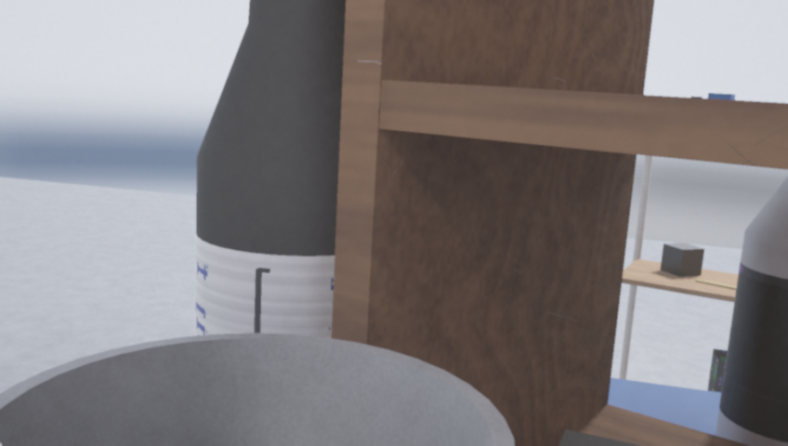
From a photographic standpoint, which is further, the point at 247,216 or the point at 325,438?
the point at 247,216

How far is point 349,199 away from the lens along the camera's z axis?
19.0 centimetres

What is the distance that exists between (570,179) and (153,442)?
0.198m

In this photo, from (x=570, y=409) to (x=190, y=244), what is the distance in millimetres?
3523

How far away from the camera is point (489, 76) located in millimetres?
224

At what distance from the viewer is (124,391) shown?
0.130m

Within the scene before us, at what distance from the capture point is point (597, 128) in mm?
152

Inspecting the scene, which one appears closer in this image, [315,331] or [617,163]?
[315,331]

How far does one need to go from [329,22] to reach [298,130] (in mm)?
32

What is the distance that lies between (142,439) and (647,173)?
1.316 m

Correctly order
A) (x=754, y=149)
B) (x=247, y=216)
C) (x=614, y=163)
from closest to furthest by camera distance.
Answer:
(x=754, y=149), (x=247, y=216), (x=614, y=163)

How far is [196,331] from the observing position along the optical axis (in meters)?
0.226

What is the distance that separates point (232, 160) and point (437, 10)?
0.221ft

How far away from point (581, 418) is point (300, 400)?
234 millimetres

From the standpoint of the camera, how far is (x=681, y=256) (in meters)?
1.253

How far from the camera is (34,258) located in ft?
10.692

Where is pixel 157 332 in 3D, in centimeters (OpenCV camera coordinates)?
(-76.4, 35.3, 244.0)

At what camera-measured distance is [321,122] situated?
0.204 meters

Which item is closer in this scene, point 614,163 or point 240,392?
point 240,392

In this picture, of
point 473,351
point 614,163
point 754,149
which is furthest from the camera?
point 614,163

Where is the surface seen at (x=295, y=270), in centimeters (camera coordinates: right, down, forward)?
(-2.7, 1.3, 20.5)

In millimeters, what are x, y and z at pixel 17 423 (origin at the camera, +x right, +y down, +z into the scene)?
(-55, 29, 110)

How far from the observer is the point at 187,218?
4326 millimetres
